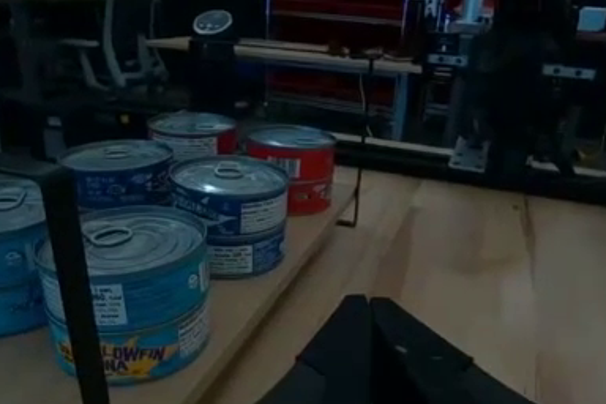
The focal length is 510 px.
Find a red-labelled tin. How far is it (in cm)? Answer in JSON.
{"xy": [292, 145], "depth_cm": 44.5}
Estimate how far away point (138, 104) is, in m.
2.597
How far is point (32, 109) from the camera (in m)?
2.447
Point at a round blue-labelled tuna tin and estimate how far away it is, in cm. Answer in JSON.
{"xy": [122, 166], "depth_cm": 36.8}
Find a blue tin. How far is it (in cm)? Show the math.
Position in the image: (229, 188)
Edges: (174, 199), (285, 193)
Apparent size = √((285 − 174)² + (199 − 193)²) = 111 px
Real size ≈ 7.5 cm
Distance = focal length × real size / apparent size = 510 × 7.5 / 111 = 34.5 cm
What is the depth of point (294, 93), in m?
3.969
